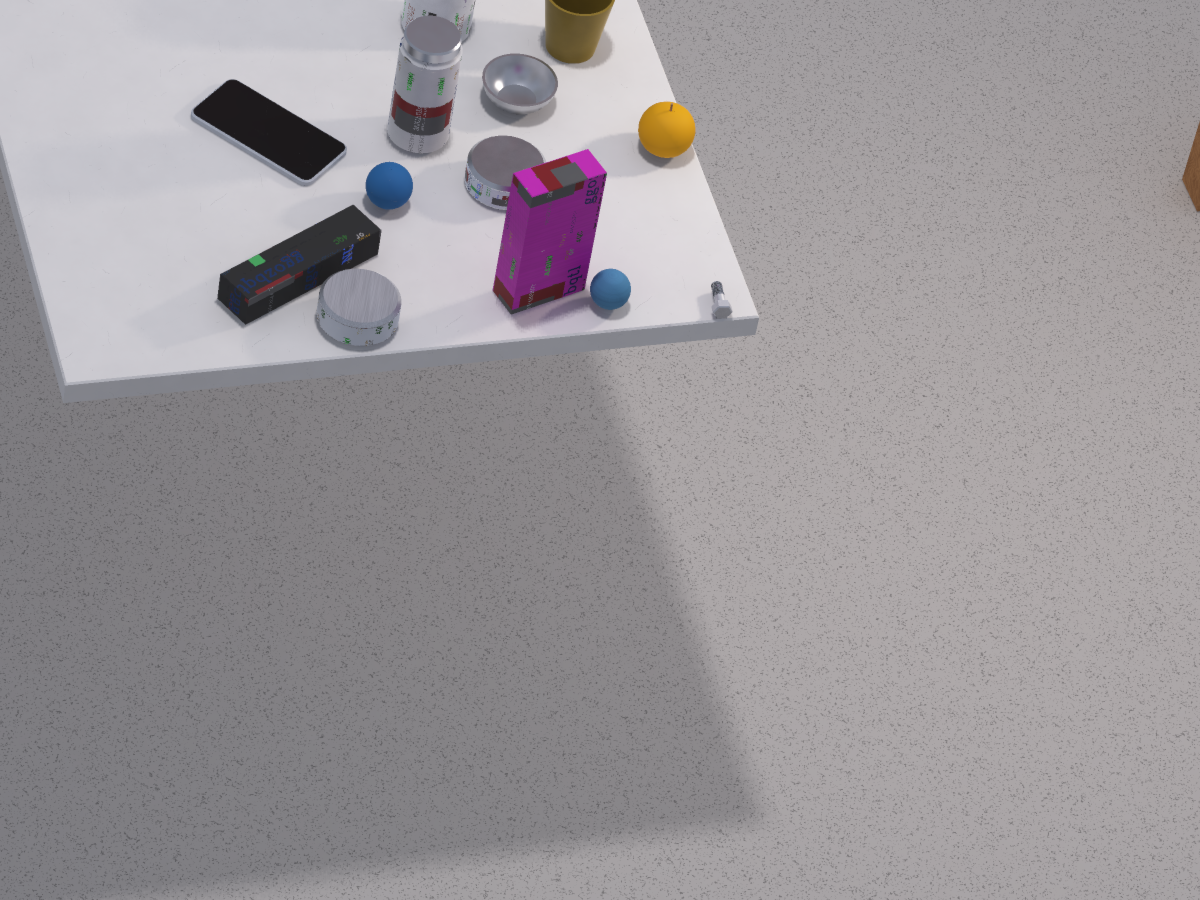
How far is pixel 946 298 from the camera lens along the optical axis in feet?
22.095

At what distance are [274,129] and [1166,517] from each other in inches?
54.85

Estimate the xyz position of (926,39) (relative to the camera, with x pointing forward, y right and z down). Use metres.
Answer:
(7.059, 0.429, -0.539)

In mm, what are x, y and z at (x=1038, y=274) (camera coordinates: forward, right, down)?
(6787, 554, -222)

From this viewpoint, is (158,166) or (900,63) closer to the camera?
(158,166)

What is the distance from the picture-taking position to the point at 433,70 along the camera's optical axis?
5.617 m

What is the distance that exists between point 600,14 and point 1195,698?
3.852 feet

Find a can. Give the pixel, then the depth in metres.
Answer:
(498,167), 5.664 metres

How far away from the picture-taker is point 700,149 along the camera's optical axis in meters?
6.857

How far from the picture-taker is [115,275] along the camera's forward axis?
5.528 metres

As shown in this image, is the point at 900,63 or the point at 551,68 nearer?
the point at 551,68

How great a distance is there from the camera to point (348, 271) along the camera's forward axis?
18.141 feet

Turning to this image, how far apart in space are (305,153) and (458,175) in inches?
6.46

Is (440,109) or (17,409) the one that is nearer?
(440,109)

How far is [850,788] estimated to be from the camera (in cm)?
616.8

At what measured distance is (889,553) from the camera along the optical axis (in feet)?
21.081

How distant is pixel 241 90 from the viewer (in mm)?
5729

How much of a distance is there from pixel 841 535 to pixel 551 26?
0.906 metres
